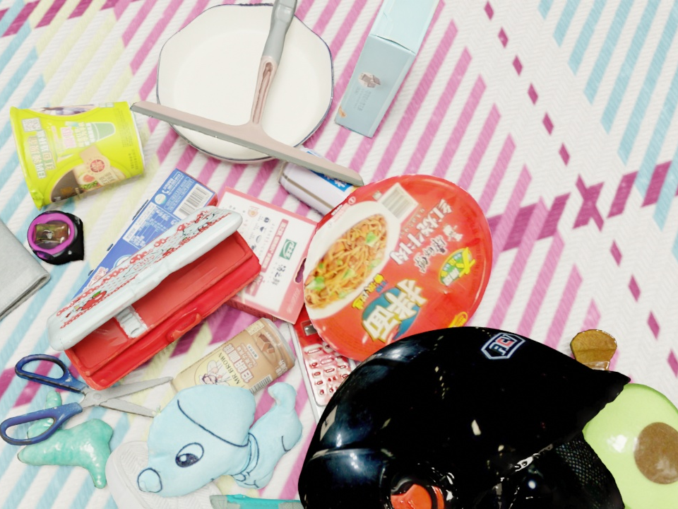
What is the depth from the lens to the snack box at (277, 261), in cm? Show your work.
Edge pixels: (225, 187), (294, 322)
True span parallel to the image plane: about 15.9 cm
Span in pixels = sqrt((294 - 225)^2 + (322 - 187)^2) = 152 px
Focal length: about 650 px
Distance from the camera = focal length * true span / span in pixels = 650 * 15.9 / 152 = 68.0 cm
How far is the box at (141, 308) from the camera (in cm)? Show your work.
Edge pixels: (55, 350), (241, 217)
True span parallel to the image plane: about 20.8 cm
Span in pixels = sqrt((241 - 55)^2 + (350 - 217)^2) = 229 px
Distance from the camera = focal length * true span / span in pixels = 650 * 20.8 / 229 = 59.0 cm
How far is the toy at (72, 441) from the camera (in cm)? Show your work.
Edge pixels: (28, 425), (110, 452)
True span parallel to the image plane: about 8.5 cm
Span in pixels = sqrt((110 - 28)^2 + (452 - 425)^2) = 86 px
Distance from the camera = focal length * true span / span in pixels = 650 * 8.5 / 86 = 64.2 cm
